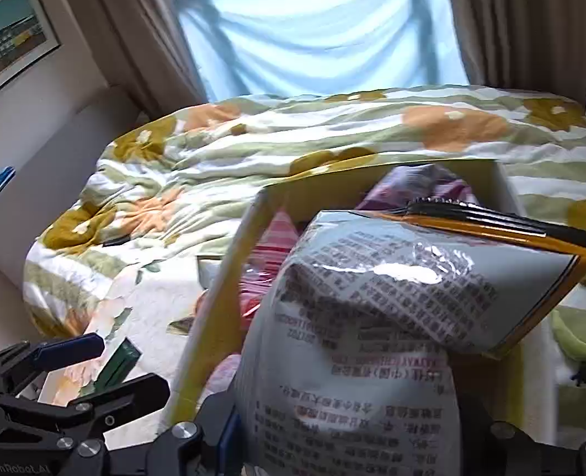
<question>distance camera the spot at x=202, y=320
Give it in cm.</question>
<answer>27.1</answer>
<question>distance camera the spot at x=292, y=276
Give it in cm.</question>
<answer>9.0</answer>
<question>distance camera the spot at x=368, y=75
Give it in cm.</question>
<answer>139.6</answer>
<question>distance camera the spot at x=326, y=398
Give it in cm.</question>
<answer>7.3</answer>
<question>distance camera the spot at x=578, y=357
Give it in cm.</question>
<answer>35.5</answer>
